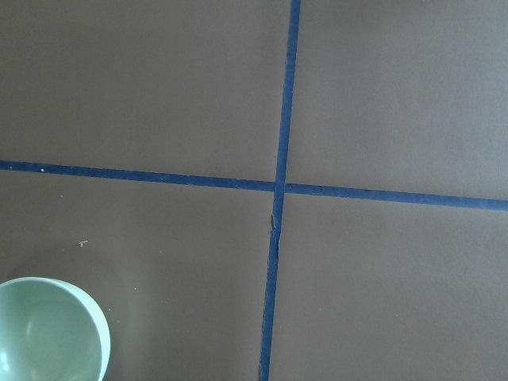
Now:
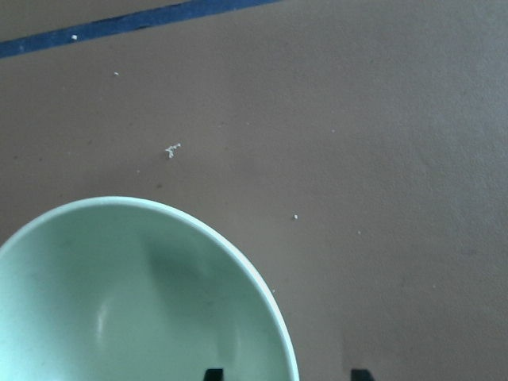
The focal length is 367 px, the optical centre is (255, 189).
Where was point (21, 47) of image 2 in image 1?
[10, 166]
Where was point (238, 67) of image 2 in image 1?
[124, 209]
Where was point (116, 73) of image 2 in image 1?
[61, 195]
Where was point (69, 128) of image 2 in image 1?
[30, 218]
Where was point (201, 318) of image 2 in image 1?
[80, 330]
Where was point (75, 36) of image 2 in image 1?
[42, 169]
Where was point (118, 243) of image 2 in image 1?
[44, 291]
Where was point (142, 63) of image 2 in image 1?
[76, 194]
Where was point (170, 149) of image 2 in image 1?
[81, 242]
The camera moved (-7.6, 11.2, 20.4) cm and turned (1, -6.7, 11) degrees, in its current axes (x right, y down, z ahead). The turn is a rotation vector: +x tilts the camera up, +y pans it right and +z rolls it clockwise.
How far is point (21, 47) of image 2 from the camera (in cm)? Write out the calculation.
Match in image 1: (10, 166)
Lens distortion: small
Corrected for the turn = (10, 166) rotated by (-1, 6.7, -11) degrees = (68, 214)
Disparity in y = 214 - 47 = 167 px
Pixels from centre = 214 - 189 = 25 px
Depth = (focal length · move down - pixels from centre · move ahead) / disparity = (367 · 11.2 - 25 · 20.4) / 167 = (4110.4 - 510) / 167 = 3600.4 / 167 = 21.6 cm
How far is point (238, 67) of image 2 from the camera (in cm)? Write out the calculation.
Match in image 1: (124, 209)
Lens distortion: small
Corrected for the turn = (124, 209) rotated by (-1, 6.7, -11) degrees = (177, 234)
Disparity in y = 234 - 67 = 167 px
Pixels from centre = 234 - 189 = 45 px
Depth = (focal length · move down - pixels from centre · move ahead) / disparity = (367 · 11.2 - 45 · 20.4) / 167 = (4110.4 - 918) / 167 = 3192.4 / 167 = 19.1 cm
